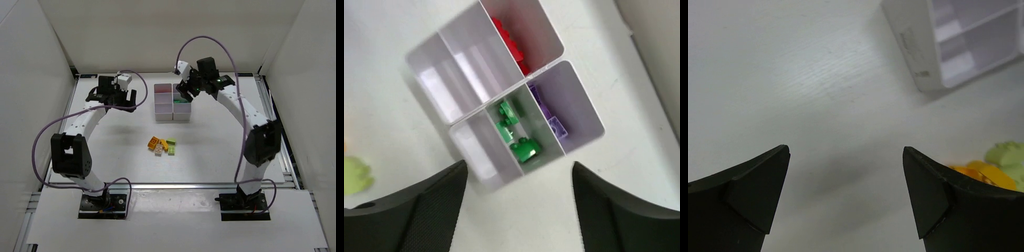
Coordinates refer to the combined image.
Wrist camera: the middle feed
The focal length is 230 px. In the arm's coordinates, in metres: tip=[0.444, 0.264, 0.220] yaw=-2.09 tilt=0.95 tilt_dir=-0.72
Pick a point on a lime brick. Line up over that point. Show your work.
Lime brick: at (354, 175)
Spot straight below the gripper: (487, 156)
Error right in the picture ≈ -0.166 m
Error up in the picture ≈ -0.024 m
Picture right, in the arm's axes = (cos(yaw), sin(yaw)) = (cos(-2.09), sin(-2.09)) = (-0.496, -0.868)
Picture up, in the arm's axes = (-sin(yaw), cos(yaw)) = (0.868, -0.496)
Move = error right · picture right + error up · picture up = -0.166 · (-0.496, -0.868) + (-0.024) · (0.868, -0.496) = (0.062, 0.156) m
Goal = tip + move = (0.444, 0.264) + (0.062, 0.156) = (0.506, 0.420) m
Distance to move = √(0.062² + 0.156²) = 0.168 m
Already lined up (within 0.02 m)? 0.168 ≥ 0.02, so no
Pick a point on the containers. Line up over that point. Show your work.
Containers: at (467, 57)
Spot straight below the gripper: (487, 156)
Error right in the picture ≈ -0.034 m
Error up in the picture ≈ 0.146 m
Picture right, in the arm's axes = (cos(yaw), sin(yaw)) = (cos(-2.09), sin(-2.09)) = (-0.496, -0.868)
Picture up, in the arm's axes = (-sin(yaw), cos(yaw)) = (0.868, -0.496)
Move = error right · picture right + error up · picture up = -0.034 · (-0.496, -0.868) + 0.146 · (0.868, -0.496) = (0.144, -0.043) m
Goal = tip + move = (0.444, 0.264) + (0.144, -0.043) = (0.588, 0.221) m
Distance to move = √(0.144² + (-0.043)²) = 0.150 m
Already lined up (within 0.02 m)? 0.150 ≥ 0.02, so no
